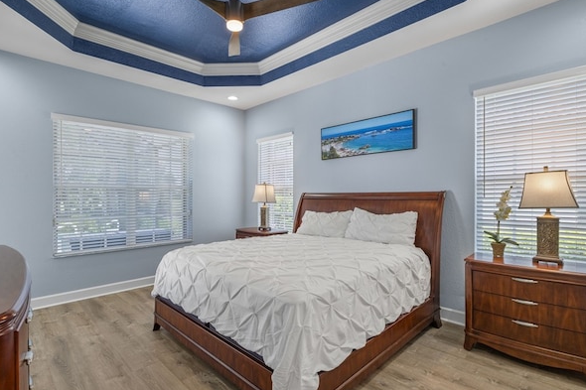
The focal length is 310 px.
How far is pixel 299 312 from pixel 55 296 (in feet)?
11.5

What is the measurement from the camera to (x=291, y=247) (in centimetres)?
293

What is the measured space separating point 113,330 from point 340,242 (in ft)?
7.72

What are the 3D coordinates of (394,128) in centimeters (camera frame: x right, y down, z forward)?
(118, -77, 358)

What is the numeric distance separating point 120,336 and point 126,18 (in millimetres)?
3132

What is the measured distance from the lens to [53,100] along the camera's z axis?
3586 millimetres

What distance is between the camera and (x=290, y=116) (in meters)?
4.81

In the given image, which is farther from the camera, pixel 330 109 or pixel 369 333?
pixel 330 109

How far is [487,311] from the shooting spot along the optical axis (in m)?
2.48

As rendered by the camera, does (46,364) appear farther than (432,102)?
No

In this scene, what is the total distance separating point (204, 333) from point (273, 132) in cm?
352

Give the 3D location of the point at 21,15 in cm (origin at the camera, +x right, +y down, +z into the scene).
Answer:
(-233, -154, 263)

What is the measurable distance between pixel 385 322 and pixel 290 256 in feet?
2.83

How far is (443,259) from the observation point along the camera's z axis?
3203 mm

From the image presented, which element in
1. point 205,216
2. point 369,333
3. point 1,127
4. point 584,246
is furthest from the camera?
point 205,216

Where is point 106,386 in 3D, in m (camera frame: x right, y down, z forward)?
(-1.26, 1.30, 2.06)

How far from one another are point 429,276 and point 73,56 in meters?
4.42

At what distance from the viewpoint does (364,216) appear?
11.5 ft

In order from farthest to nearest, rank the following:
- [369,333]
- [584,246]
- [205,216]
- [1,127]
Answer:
[205,216] → [1,127] → [584,246] → [369,333]

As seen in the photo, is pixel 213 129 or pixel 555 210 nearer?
pixel 555 210

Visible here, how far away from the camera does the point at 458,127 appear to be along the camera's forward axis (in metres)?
3.13

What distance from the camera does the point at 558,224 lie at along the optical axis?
235 centimetres

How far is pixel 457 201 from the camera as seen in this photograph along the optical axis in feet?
10.3
